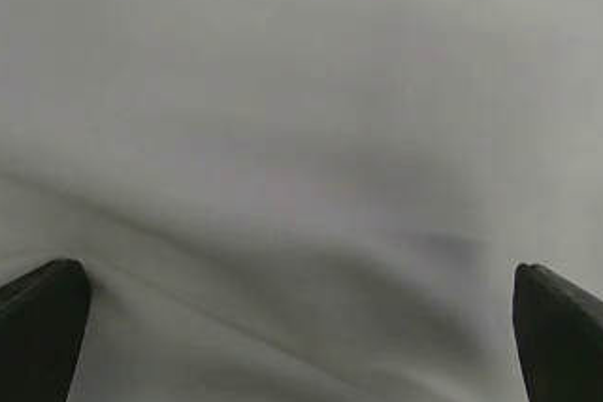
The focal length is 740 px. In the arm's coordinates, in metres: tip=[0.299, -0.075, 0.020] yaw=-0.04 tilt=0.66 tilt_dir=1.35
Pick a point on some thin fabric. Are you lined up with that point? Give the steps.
Thin fabric: at (302, 16)
Going straight down, the gripper lands at: (292, 262)
Gap right in the picture: about 0.002 m
Gap up in the picture: about 0.052 m
Picture right, in the arm's axes = (cos(yaw), sin(yaw)) = (cos(-0.04), sin(-0.04)) = (0.999, -0.040)
Picture up, in the arm's axes = (-sin(yaw), cos(yaw)) = (0.040, 0.999)
Move = gap right * picture right + gap up * picture up = 0.002 * (0.999, -0.040) + 0.052 * (0.040, 0.999) = (0.004, 0.052) m
New position = tip + move = (0.299, -0.075) + (0.004, 0.052) = (0.303, -0.023) m
Distance to move = sqrt(0.004^2 + 0.052^2) = 0.052 m
Lined up (within 0.02 m)? 0.052 >= 0.02, so no
